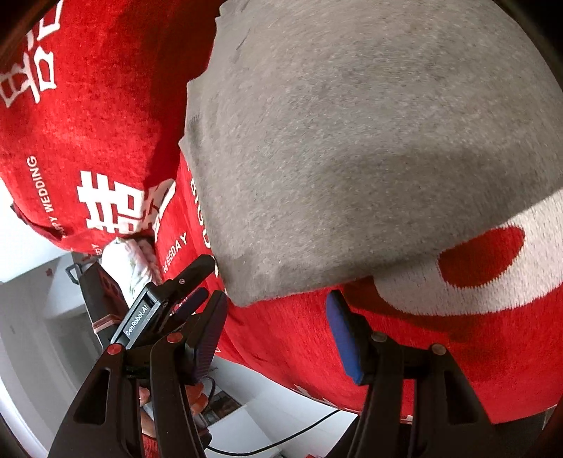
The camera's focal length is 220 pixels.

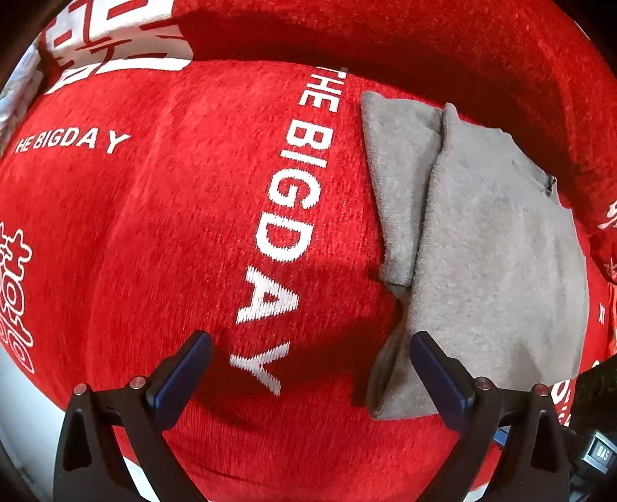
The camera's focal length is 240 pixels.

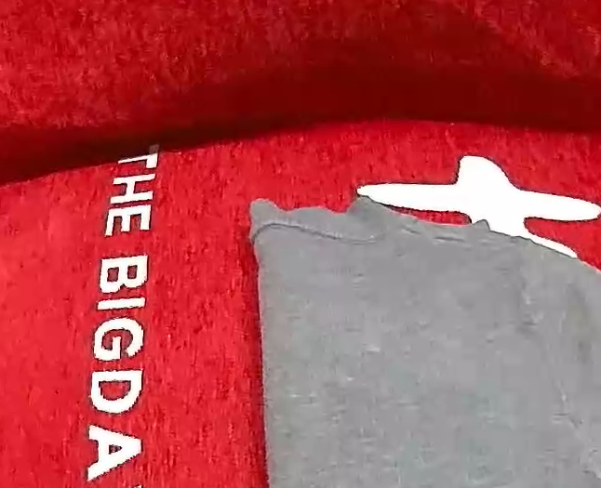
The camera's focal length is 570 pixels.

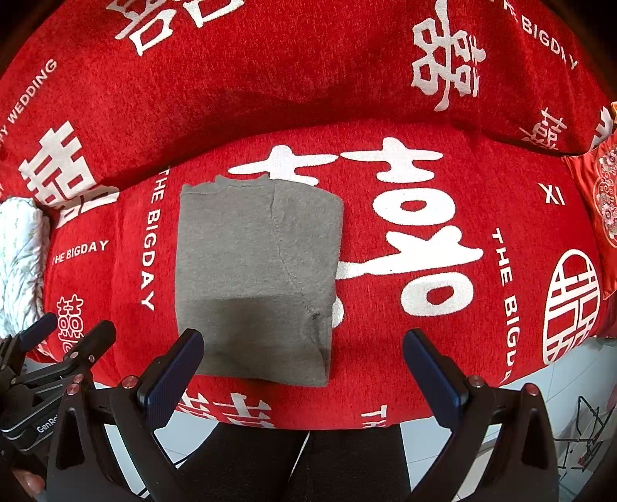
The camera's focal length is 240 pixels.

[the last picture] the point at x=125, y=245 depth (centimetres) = 39.8
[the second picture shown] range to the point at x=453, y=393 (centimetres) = 6.1
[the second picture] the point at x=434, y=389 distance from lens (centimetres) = 7.7
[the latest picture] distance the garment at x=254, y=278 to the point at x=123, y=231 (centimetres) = 36.5
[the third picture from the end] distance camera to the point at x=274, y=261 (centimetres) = 15.2
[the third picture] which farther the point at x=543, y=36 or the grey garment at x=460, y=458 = point at x=543, y=36
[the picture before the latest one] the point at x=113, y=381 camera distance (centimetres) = 33.6
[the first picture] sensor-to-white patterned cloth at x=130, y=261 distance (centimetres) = 67.2
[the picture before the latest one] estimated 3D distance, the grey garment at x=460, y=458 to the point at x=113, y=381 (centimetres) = 21.1
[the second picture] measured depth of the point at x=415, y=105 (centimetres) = 18.2
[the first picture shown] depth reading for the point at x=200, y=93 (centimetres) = 20.4
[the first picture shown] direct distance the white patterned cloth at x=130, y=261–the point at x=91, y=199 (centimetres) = 30.2
